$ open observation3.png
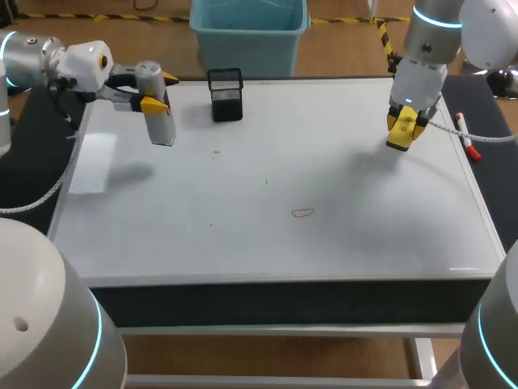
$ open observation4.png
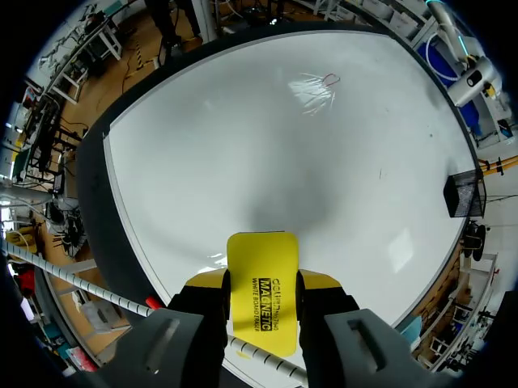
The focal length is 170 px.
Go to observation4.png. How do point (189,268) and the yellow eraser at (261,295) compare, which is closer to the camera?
yellow eraser at (261,295)
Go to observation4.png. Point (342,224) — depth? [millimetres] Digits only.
187
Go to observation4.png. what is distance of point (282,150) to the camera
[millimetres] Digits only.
194
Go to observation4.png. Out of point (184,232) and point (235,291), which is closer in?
point (235,291)
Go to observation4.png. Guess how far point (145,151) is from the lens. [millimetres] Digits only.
192
